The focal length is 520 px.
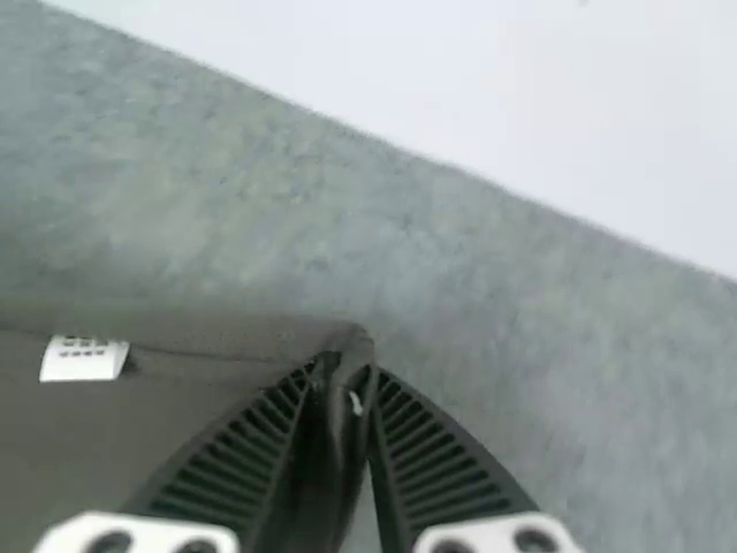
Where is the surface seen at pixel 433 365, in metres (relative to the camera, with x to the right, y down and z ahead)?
(0.028, 0.047, 0.273)

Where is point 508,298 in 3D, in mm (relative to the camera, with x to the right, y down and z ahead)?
(76, 13, 306)

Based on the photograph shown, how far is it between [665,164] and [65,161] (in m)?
0.34

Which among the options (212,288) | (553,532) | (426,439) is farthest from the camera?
(212,288)

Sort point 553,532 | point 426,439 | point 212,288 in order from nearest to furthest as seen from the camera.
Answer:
point 553,532 < point 426,439 < point 212,288

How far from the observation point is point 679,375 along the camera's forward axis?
32.3cm

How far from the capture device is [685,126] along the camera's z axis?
300 mm

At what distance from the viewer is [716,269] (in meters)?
0.37

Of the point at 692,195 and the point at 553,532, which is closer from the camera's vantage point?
the point at 553,532

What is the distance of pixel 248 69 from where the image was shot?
320mm

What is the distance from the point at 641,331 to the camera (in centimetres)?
32.8

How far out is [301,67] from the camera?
316 mm

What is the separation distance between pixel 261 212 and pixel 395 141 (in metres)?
0.11

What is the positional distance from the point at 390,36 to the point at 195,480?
0.879 feet

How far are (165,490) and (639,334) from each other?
31.3cm

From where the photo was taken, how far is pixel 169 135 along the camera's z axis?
0.28 metres

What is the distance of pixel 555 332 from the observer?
0.31m

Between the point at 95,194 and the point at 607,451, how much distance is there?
29.8cm

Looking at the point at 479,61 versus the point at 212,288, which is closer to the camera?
the point at 212,288

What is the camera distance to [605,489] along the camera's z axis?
0.28 metres

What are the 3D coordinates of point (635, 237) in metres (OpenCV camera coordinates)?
(0.177, -0.027, 0.361)

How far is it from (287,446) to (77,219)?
0.672 ft

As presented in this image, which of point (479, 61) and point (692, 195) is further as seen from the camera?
point (692, 195)
